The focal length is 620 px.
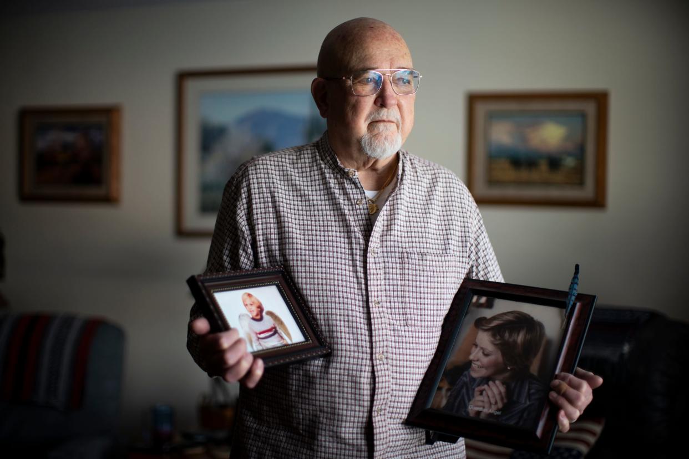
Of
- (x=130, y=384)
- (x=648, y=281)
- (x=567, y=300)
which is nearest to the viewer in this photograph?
(x=567, y=300)

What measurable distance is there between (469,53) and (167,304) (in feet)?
7.34

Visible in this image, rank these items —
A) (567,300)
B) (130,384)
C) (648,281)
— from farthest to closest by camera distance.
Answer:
(130,384) → (648,281) → (567,300)

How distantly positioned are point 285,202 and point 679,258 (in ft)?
8.31

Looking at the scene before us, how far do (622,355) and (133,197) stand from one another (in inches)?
111

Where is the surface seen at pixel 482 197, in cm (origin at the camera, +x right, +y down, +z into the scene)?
(73, -17, 326)

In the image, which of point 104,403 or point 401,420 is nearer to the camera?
point 401,420

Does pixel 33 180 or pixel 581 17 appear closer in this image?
pixel 581 17

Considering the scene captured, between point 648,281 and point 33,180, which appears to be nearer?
point 648,281

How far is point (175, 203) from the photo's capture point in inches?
145

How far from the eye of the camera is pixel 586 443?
96.0 inches

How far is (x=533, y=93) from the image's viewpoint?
319 centimetres

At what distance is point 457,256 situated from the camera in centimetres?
135

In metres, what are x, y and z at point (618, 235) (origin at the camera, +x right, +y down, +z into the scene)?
(1.39, 0.03, 3.14)

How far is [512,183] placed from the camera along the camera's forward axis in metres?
3.24

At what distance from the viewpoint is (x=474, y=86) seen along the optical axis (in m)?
3.28

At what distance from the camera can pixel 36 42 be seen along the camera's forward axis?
12.8 feet

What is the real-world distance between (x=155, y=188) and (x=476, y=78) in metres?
1.98

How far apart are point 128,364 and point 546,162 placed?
2701 millimetres

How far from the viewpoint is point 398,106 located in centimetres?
132

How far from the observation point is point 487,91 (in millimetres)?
3264

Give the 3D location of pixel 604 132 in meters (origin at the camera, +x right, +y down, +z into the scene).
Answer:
(1.32, -0.49, 3.12)

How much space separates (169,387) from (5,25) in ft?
8.31
